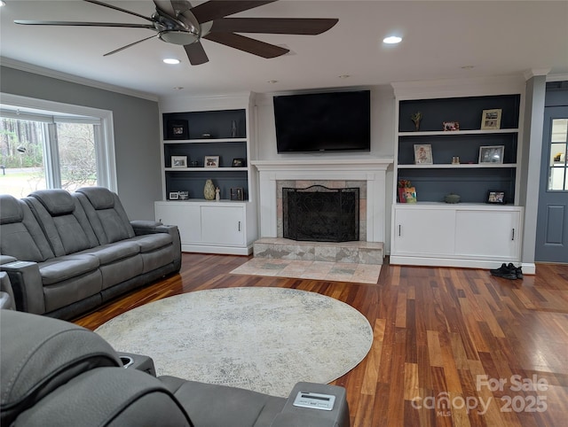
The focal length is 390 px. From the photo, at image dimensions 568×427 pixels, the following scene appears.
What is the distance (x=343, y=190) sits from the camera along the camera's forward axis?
568 centimetres

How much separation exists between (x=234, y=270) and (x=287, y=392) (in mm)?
2836

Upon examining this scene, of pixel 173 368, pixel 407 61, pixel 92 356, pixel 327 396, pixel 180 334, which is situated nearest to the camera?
pixel 92 356

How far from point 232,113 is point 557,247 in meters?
5.01

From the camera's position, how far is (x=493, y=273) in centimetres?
471

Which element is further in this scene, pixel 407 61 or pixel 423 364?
pixel 407 61

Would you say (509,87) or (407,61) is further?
(509,87)

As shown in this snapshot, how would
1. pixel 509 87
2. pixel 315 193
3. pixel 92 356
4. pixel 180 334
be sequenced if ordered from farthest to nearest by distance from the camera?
pixel 315 193
pixel 509 87
pixel 180 334
pixel 92 356

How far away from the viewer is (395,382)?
244cm

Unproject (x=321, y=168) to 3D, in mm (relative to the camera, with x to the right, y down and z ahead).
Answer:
(549, -652, 5715)

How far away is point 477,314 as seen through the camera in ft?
11.5

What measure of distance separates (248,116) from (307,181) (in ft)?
4.34

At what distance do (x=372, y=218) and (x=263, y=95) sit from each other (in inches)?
98.4

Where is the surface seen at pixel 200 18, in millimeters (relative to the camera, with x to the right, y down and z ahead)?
(-449, -1049, 2105)

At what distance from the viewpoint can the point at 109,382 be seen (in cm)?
58

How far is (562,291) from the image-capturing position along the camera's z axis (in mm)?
4137

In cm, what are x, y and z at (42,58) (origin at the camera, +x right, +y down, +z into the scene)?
(-235, -151, 381)

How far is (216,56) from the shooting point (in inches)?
149

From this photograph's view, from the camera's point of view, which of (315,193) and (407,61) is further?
(315,193)

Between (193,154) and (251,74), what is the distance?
2.36 metres

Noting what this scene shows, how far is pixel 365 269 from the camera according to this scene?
196 inches

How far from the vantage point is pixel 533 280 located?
4.51 m

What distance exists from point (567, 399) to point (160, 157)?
231 inches
